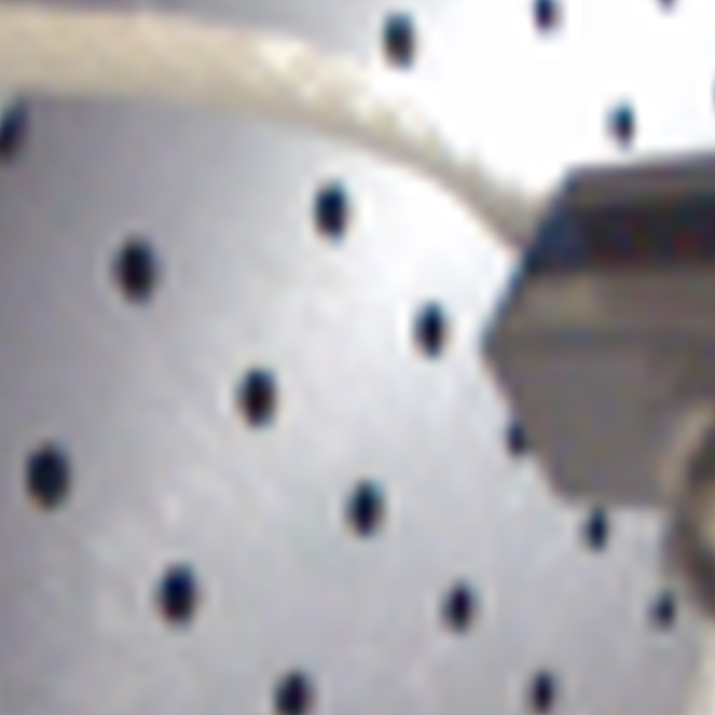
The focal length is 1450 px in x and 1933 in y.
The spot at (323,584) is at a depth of 0.215 metres.
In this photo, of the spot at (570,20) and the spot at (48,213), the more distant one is the spot at (570,20).
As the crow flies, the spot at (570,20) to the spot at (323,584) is 0.088 metres.
